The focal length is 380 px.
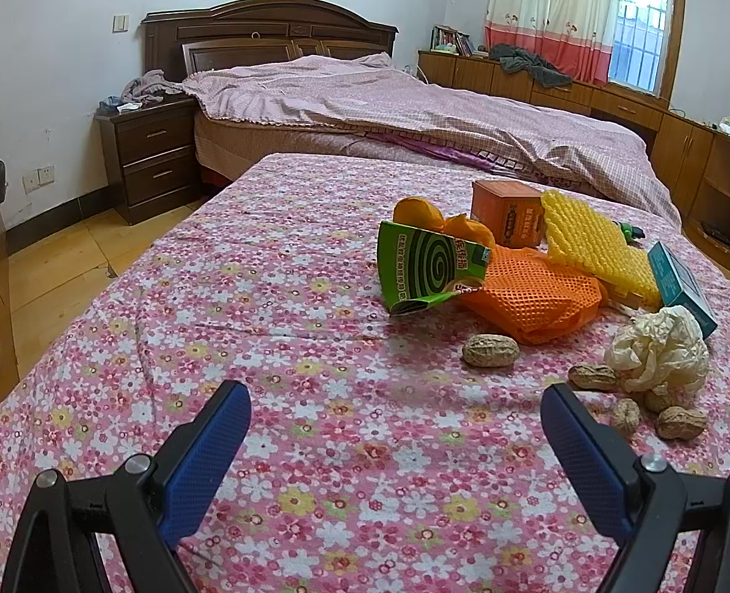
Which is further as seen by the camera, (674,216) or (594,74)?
(594,74)

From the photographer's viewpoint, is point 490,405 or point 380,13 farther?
point 380,13

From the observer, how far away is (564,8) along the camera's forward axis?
2220 millimetres

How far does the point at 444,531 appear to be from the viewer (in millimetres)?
113

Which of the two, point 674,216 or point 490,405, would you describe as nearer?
point 490,405

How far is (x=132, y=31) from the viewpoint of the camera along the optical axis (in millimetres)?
1218

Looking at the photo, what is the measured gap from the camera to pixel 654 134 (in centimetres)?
208.0

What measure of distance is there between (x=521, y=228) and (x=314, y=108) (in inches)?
43.99

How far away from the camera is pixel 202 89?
143.6 cm

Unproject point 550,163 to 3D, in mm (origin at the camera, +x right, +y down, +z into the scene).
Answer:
(417, -301, 740)

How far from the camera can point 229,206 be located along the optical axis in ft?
1.057

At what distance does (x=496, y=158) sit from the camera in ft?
2.756

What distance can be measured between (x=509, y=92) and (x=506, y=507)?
3.356m

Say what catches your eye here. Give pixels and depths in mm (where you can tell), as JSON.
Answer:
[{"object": "floral-covered table", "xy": [311, 487], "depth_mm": 127}, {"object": "yellow foam net", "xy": [592, 242]}, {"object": "crumpled white bag", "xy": [660, 353], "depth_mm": 143}, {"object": "green coil box", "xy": [427, 266], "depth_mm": 208}, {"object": "orange box", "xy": [507, 211], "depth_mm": 257}, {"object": "nightstand", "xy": [149, 156], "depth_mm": 1374}]

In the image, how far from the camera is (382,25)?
2.429 m

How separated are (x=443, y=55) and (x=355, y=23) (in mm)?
1081

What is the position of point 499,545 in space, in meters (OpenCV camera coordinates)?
(0.045, 0.089, 0.106)

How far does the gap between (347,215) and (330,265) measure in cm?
8.3
